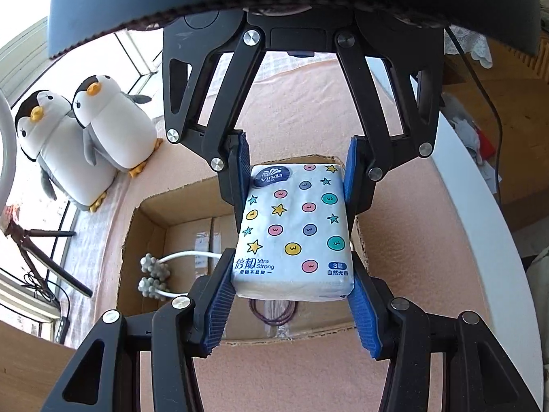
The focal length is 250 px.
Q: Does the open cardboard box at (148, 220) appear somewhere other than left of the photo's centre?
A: no
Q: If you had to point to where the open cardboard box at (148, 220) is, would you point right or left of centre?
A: left
